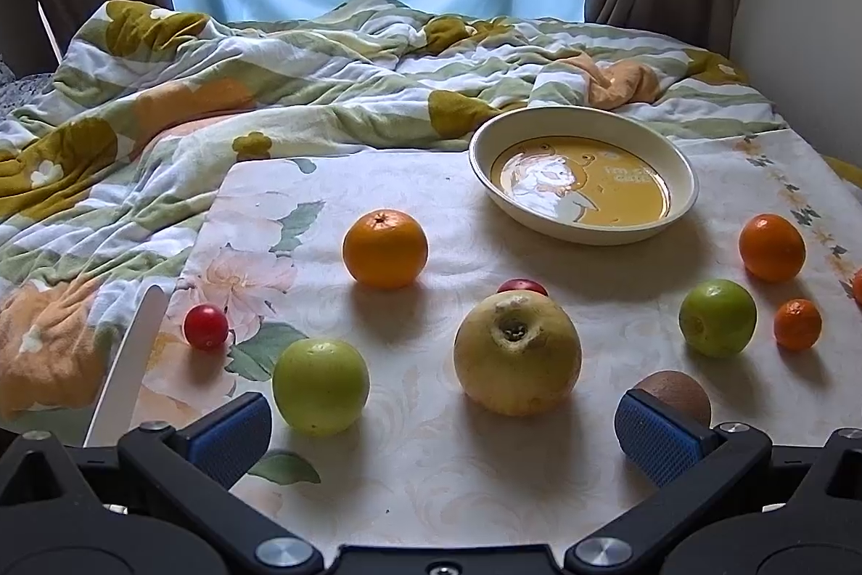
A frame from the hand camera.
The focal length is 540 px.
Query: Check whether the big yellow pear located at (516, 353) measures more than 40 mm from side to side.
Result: yes
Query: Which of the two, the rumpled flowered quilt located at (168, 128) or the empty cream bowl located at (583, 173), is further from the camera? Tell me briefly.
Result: That would be the rumpled flowered quilt.
